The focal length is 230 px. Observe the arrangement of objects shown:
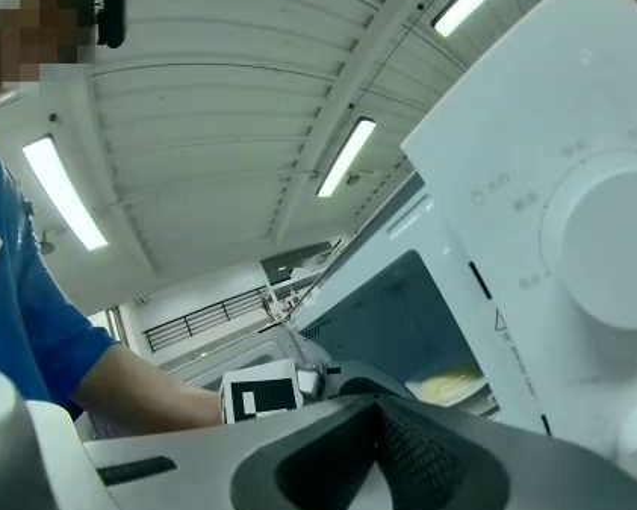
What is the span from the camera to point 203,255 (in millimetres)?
3450

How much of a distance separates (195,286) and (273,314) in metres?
1.689

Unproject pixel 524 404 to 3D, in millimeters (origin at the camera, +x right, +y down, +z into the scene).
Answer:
(113, 84, 78)

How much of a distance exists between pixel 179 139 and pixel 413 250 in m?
2.287

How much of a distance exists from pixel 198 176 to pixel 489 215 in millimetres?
2646

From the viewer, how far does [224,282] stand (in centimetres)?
407.0

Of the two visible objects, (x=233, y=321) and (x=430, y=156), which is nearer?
(x=430, y=156)

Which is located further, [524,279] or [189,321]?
[189,321]

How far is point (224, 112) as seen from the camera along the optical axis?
176.9 centimetres

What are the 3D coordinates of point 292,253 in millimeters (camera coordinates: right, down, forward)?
(-444, -29, 4011)

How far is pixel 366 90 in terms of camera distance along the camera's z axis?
2027 mm

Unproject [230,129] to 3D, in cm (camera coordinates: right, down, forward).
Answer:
(-80.4, -110.6, 194.9)

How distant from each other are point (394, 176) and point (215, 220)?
2809mm

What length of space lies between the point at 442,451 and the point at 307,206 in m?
3.497

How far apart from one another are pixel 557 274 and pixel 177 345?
488.8 cm

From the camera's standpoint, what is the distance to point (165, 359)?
12.393ft

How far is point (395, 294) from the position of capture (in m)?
0.459

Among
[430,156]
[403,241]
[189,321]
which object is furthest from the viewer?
[189,321]

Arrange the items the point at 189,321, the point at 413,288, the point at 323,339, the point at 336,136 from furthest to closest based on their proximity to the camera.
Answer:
the point at 189,321 > the point at 336,136 > the point at 413,288 > the point at 323,339

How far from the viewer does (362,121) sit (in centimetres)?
199.6

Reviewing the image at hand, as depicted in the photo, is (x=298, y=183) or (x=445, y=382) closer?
(x=445, y=382)

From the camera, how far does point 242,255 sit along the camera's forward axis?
3.632 meters

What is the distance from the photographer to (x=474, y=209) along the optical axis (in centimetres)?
6.5
